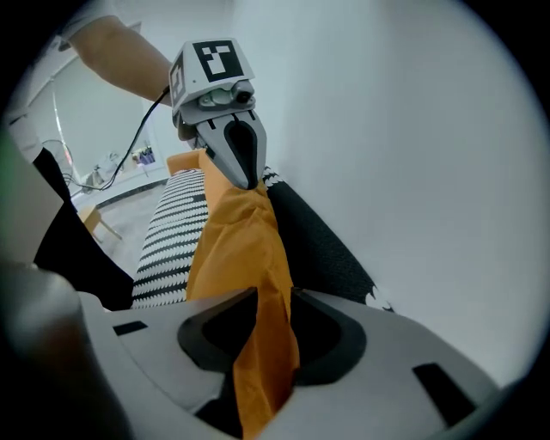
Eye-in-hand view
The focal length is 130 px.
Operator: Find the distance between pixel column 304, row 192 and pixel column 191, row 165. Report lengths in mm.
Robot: 1225mm
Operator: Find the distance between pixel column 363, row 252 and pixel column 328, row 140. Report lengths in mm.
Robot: 228mm
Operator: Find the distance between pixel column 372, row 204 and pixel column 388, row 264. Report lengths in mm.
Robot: 102mm
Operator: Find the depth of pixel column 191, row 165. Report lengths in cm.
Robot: 104.5cm
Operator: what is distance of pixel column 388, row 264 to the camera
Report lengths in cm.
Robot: 17.1cm
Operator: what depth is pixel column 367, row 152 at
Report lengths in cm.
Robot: 16.4cm
